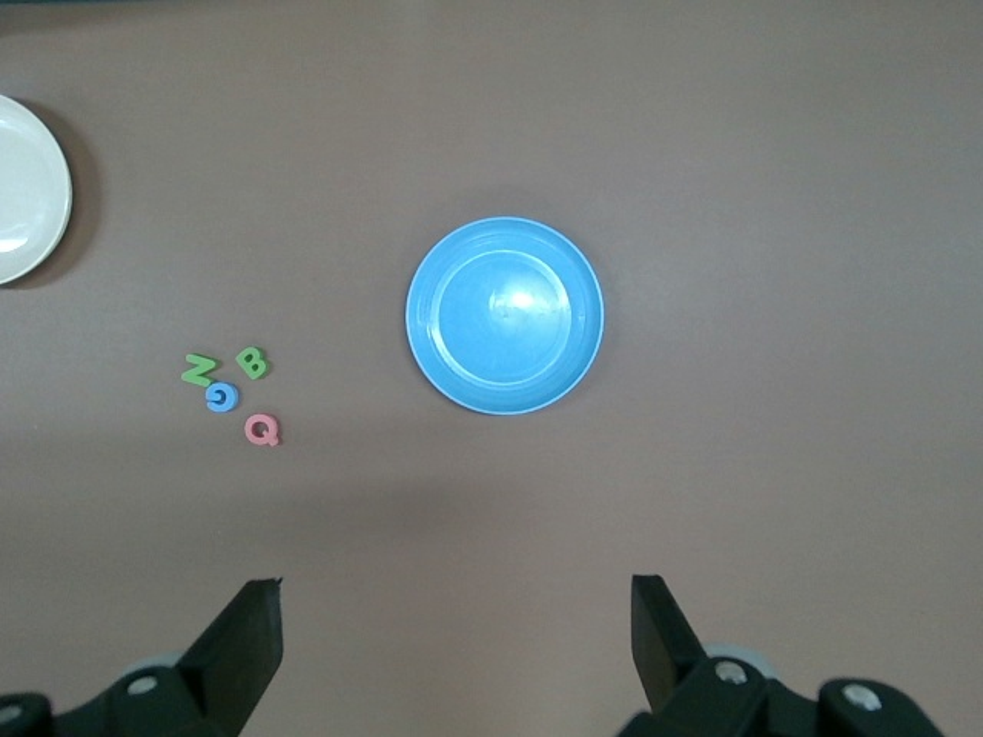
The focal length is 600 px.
Is the blue plate's width bigger than 10 cm? yes
Camera-to-blue plate range? 61.2 cm
